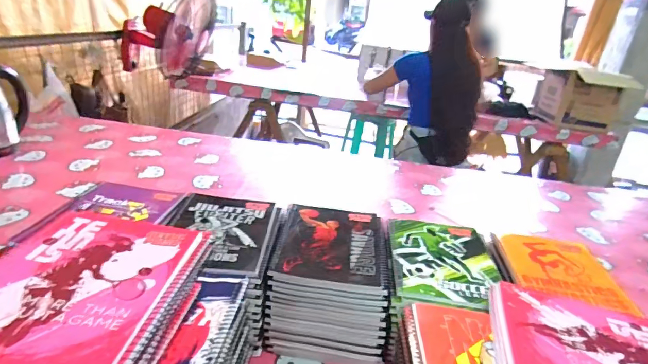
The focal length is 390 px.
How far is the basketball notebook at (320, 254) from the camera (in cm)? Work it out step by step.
Opposite edges: (269, 266), (387, 282)
Physical span: about 18.0 cm
Span in pixels = sqrt((387 - 269)^2 + (282 - 266)^2) = 119 px
Depth = focal length * physical span / span in pixels = 390 * 18.0 / 119 = 59.0 cm
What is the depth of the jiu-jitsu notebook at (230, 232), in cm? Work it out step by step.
Opposite edges: (167, 223), (276, 223)
Physical span: about 16.4 cm
Span in pixels = 276 - 167 = 109 px
Depth = focal length * physical span / span in pixels = 390 * 16.4 / 109 = 58.7 cm
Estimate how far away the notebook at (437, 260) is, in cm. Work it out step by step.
Opposite edges: (391, 268), (498, 268)
Physical span: about 15.8 cm
Span in pixels = 498 - 391 = 107 px
Depth = focal length * physical span / span in pixels = 390 * 15.8 / 107 = 57.6 cm
